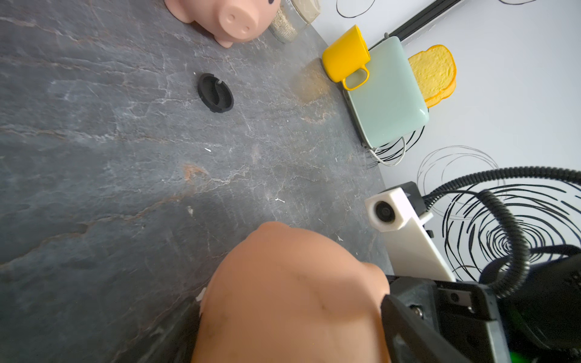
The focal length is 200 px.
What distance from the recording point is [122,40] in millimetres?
146

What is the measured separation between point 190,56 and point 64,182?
0.14 metres

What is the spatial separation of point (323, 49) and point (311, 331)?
643 mm

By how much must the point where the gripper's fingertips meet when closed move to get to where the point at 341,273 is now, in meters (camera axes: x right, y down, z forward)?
(0.025, -0.011, 0.000)

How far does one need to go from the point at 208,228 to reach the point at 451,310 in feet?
0.63

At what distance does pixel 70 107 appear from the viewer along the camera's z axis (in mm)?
113

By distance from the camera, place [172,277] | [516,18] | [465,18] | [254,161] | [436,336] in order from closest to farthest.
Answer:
1. [436,336]
2. [172,277]
3. [254,161]
4. [516,18]
5. [465,18]

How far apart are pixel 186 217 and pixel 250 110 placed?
141 mm

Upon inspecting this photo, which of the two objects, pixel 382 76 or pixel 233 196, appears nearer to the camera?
pixel 233 196

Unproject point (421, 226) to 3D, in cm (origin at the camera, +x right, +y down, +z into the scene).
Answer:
(11.4, 3.5, 17.5)

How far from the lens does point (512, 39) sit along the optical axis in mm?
537

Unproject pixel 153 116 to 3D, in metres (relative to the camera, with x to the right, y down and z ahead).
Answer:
(-0.097, -0.045, 0.147)

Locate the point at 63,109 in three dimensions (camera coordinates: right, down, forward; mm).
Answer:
(-122, -37, 110)

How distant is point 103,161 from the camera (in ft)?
0.38

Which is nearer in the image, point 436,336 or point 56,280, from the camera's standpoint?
point 436,336

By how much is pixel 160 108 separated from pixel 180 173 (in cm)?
4.9

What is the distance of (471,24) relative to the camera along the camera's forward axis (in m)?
0.59

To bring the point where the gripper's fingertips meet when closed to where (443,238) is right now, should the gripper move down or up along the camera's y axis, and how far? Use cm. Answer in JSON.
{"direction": "down", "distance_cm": 10.2}

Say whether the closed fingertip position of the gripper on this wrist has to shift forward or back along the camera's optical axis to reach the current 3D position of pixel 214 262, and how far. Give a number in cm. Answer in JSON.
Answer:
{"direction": "forward", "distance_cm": 5.4}

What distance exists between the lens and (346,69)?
19.70 inches

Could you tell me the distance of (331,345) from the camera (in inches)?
2.97

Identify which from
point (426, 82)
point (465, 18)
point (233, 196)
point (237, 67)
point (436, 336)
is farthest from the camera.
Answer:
point (465, 18)

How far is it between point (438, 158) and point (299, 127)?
533 mm

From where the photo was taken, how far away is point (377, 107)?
20.50 inches

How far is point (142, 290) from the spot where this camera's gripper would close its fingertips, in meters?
0.08

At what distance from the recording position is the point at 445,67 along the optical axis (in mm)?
470
